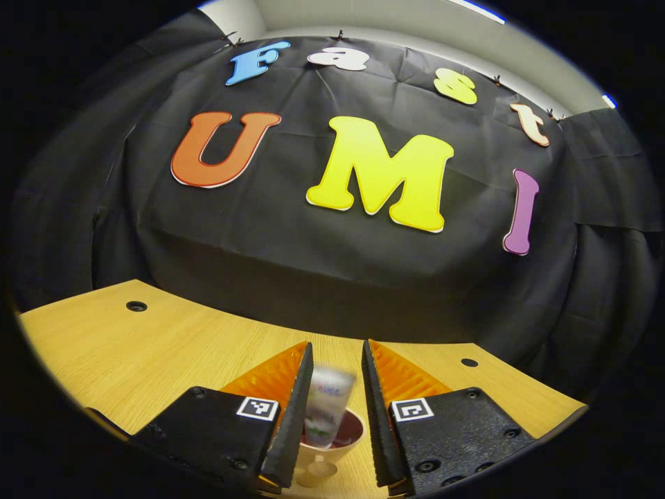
I need the actual distance from the spot at pixel (389, 367) to the spot at pixel (458, 199), not the on-screen one.
[a] 108.9cm [b] 58.4cm [c] 379.0cm [d] 203.2cm
b
Please compute the straight-line distance between the spot at pixel (174, 159) and the spot at pixel (391, 373).
[a] 70.8cm [b] 150.6cm
a
What is the direct line distance between the spot at pixel (231, 220) and the spot at pixel (282, 194)?
[a] 14.2cm [b] 7.1cm
a
